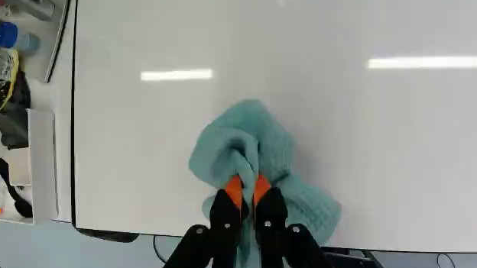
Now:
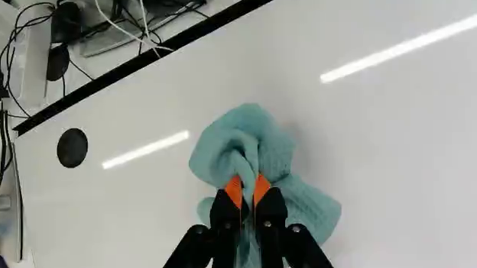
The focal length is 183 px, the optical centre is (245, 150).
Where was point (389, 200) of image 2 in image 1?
out of view
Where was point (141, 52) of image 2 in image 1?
out of view
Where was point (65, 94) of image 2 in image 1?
out of view
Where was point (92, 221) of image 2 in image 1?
[169, 36]
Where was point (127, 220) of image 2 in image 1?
[219, 42]
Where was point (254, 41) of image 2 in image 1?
out of view
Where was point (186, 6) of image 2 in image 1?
out of view
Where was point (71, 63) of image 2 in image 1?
out of view
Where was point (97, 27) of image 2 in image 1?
out of view
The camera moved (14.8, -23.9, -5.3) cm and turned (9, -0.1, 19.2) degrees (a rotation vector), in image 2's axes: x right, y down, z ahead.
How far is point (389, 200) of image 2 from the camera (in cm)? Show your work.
Same point in image 1: out of view, so can't triangulate
Depth ≈ 27.4 cm
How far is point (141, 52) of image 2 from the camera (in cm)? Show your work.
Same point in image 1: out of view, so can't triangulate
Depth ≈ 38.1 cm
